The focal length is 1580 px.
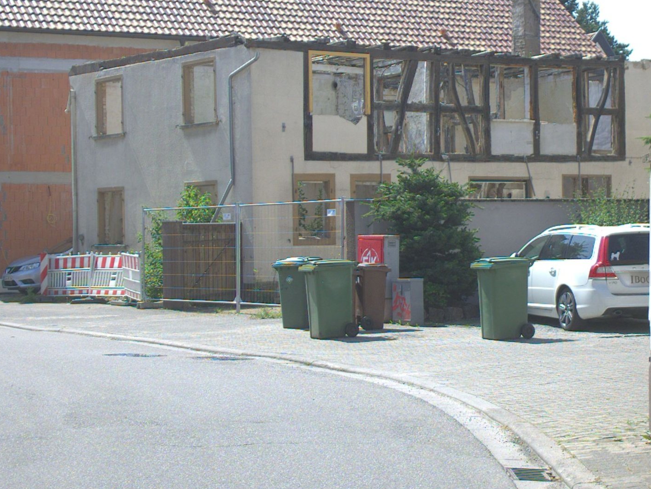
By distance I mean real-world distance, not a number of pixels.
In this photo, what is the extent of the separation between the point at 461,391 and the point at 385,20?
33.8 metres

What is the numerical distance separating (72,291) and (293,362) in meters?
19.1

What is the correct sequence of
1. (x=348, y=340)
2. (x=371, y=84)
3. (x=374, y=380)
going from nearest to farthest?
(x=374, y=380) → (x=348, y=340) → (x=371, y=84)

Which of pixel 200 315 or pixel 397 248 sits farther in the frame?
pixel 200 315

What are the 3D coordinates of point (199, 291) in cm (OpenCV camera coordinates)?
(-247, 92, 3135)

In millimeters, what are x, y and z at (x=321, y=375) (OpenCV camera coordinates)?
(-43, 1395, 17031)

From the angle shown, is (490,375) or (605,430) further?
(490,375)

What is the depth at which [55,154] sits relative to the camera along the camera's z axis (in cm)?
4243

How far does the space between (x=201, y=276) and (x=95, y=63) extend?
13195mm

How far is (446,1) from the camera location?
50.1 metres

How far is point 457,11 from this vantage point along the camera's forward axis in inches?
1953

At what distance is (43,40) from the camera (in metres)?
42.2

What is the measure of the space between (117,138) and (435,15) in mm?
15070

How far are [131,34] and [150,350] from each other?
2372 cm

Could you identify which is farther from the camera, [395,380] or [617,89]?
[617,89]

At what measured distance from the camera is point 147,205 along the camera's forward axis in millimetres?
36040

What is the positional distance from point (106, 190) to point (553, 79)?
11475 millimetres

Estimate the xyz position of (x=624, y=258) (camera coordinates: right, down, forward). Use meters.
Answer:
(4.11, 0.18, 21.69)

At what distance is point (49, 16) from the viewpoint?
42.3 metres

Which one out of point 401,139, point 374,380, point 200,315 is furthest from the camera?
point 401,139

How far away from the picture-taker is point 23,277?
130 ft

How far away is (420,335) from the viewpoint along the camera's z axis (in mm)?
21884

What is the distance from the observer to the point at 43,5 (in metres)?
42.6
